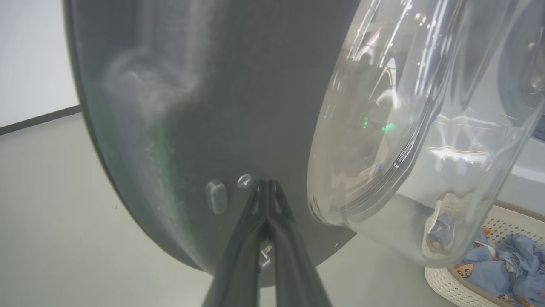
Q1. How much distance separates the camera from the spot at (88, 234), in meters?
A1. ~0.588 m

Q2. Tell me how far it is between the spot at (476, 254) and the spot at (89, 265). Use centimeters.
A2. ~92.6 cm

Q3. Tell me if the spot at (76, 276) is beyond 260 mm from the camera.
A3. yep

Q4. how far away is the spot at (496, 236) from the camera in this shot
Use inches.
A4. ~18.4 in

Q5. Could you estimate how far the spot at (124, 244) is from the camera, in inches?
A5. ~22.2 in

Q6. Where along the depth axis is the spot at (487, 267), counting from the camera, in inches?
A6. ~15.8 in

